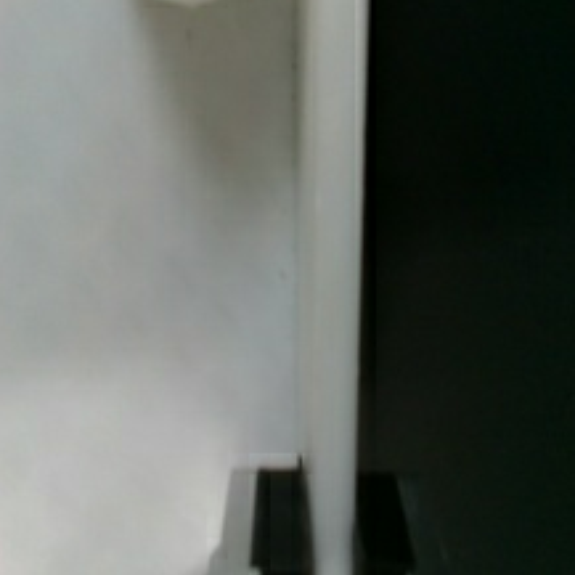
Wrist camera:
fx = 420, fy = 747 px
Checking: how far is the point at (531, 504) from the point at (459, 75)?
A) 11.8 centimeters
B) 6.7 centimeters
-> B)
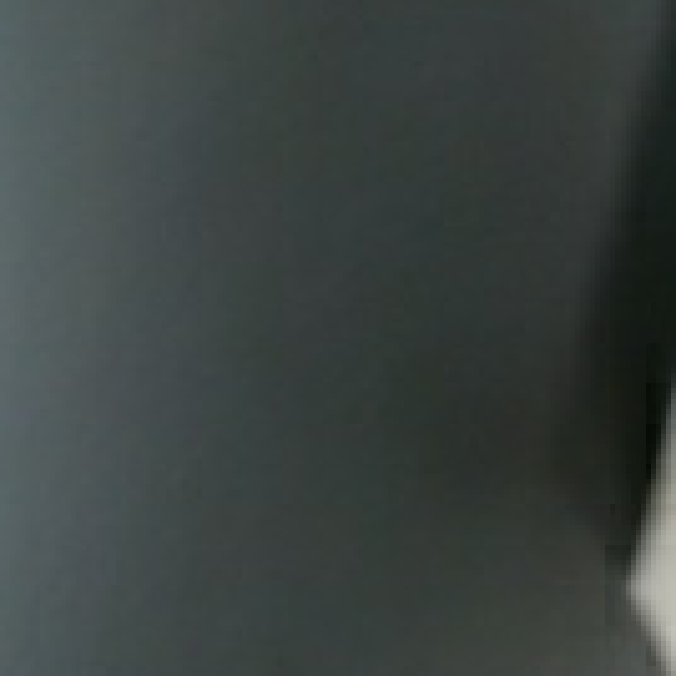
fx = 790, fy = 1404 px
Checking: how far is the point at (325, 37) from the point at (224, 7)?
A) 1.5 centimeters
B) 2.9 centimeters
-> A)
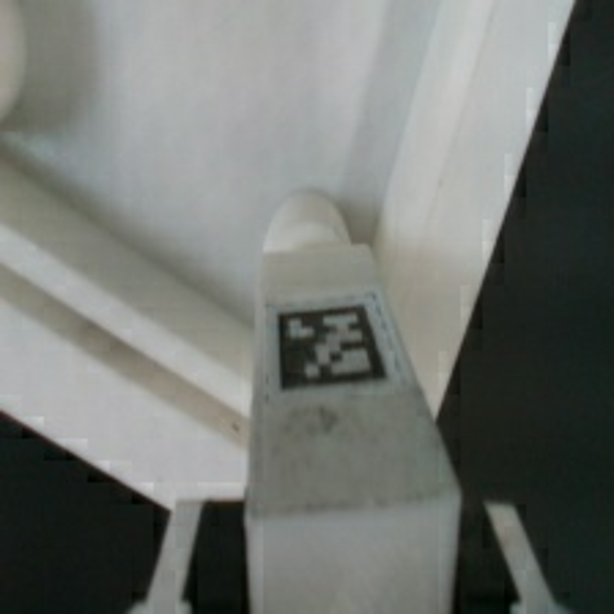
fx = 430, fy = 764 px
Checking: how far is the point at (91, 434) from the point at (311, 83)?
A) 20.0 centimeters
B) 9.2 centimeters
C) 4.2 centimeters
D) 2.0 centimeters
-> B)
